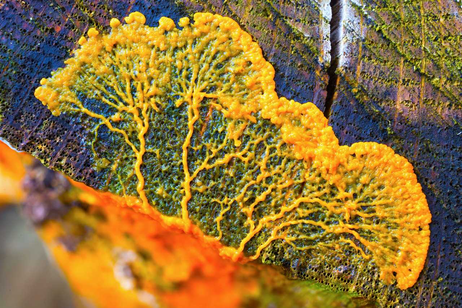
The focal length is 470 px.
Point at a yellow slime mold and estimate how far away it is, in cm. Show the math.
Location: (237, 151)
Opposite edges: (74, 56), (426, 253)
Apparent span = √((426 − 74)² + (253 − 56)²) = 403 px
Physical span ≈ 7.0 cm
Depth = focal length × physical span ÷ apparent span = 470 × 7.0 ÷ 403 = 8.2 cm
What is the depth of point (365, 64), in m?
0.085
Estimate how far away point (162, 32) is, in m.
0.082
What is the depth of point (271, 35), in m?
0.084
